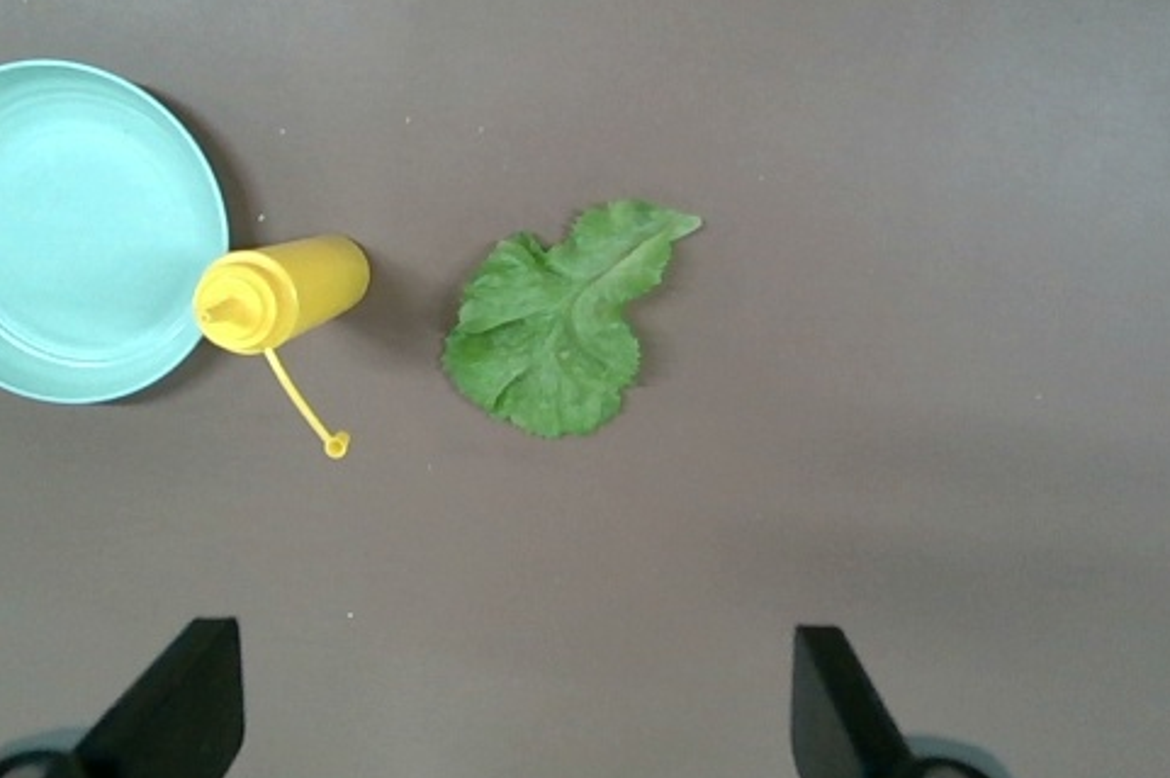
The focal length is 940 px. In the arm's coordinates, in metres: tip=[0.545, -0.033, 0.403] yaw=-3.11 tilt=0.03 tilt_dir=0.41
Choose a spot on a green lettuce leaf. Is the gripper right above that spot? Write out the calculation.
Green lettuce leaf: at (560, 312)
Where the gripper would land: (581, 321)
Gap right in the picture ≈ -0.012 m
Gap up in the picture ≈ 0.004 m
Picture right, in the arm's axes = (cos(yaw), sin(yaw)) = (cos(-3.11), sin(-3.11)) = (-1.000, -0.032)
Picture up, in the arm's axes = (-sin(yaw), cos(yaw)) = (0.032, -1.000)
Move = gap right × picture right + gap up × picture up = -0.012 × (-1.000, -0.032) + 0.004 × (0.032, -1.000) = (0.012, -0.004) m
New position = tip + move = (0.545, -0.033) + (0.012, -0.004) = (0.557, -0.037) m
Distance to move = √(0.012² + (-0.004)²) = 0.013 m
Lined up (within 0.02 m)? 0.013 < 0.02, so yes
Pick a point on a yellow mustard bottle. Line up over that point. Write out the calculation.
Yellow mustard bottle: at (280, 295)
Where the gripper would land: (581, 321)
Gap right in the picture ≈ -0.131 m
Gap up in the picture ≈ 0.031 m
Picture right, in the arm's axes = (cos(yaw), sin(yaw)) = (cos(-3.11), sin(-3.11)) = (-1.000, -0.032)
Picture up, in the arm's axes = (-sin(yaw), cos(yaw)) = (0.032, -1.000)
Move = gap right × picture right + gap up × picture up = -0.131 × (-1.000, -0.032) + 0.031 × (0.032, -1.000) = (0.132, -0.027) m
New position = tip + move = (0.545, -0.033) + (0.132, -0.027) = (0.677, -0.060) m
Distance to move = √(0.132² + (-0.027)²) = 0.135 m
Lined up to begin with (within 0.02 m)? 0.135 ≥ 0.02, so no
